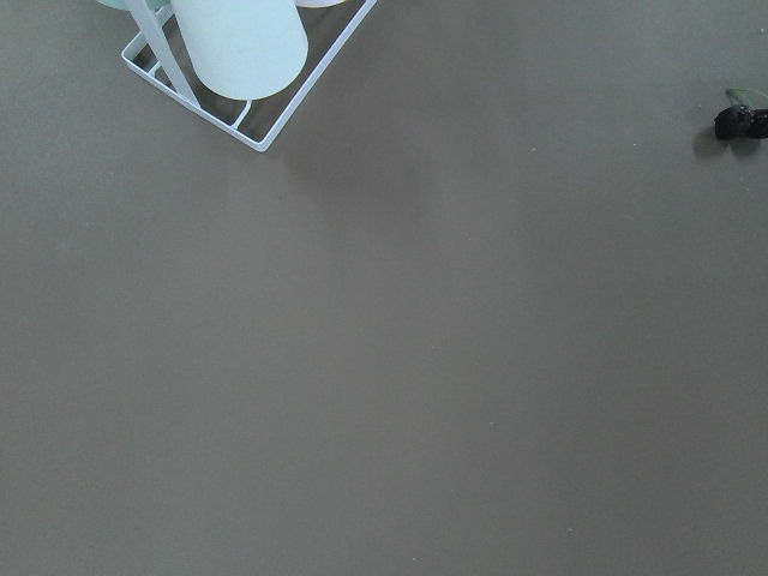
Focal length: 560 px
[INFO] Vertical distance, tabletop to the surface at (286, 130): 0.0 cm.
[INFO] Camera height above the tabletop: 41.6 cm.
